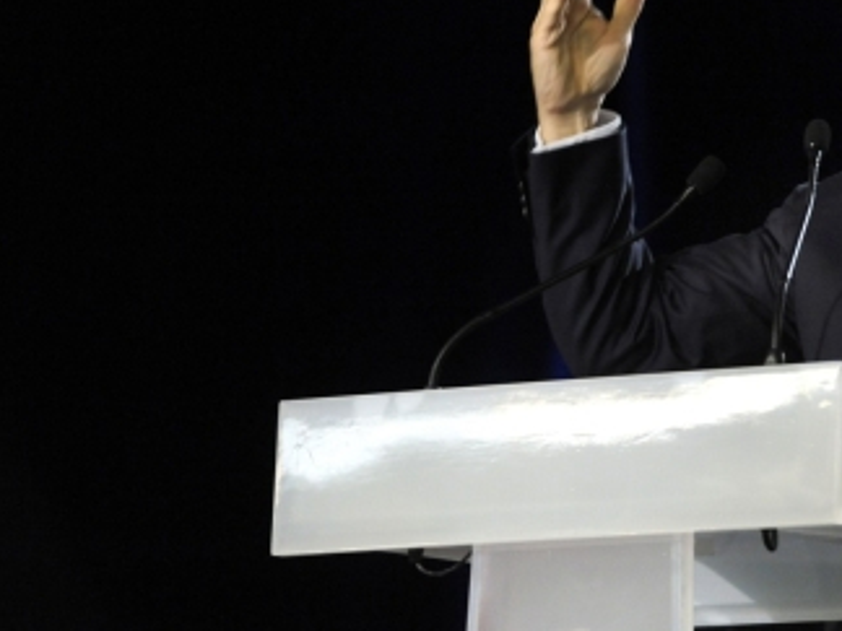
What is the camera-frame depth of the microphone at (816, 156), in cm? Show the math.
Edge pixels: (820, 119), (779, 364)
Physical size across the view ≈ 18.0 cm
Apparent size = √((820 - 779)² + (364 - 119)²) = 248 px
Focal length ≈ 7770 px
Distance from the camera = focal length · physical size / apparent size = 7770 · 18.0 / 248 = 564.0 cm
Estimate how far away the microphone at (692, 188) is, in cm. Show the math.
Edge pixels: (429, 371), (721, 159)
Physical size across the view ≈ 25.7 cm
Apparent size = √((721 - 429)² + (371 - 159)²) = 361 px
Distance from the camera = focal length · physical size / apparent size = 7770 · 25.7 / 361 = 553.2 cm
